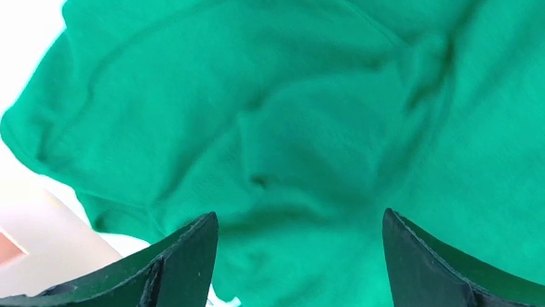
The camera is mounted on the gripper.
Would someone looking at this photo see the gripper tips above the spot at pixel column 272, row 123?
No
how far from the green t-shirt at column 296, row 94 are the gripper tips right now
About 56 millimetres
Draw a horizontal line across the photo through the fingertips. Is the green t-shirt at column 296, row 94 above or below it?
Above
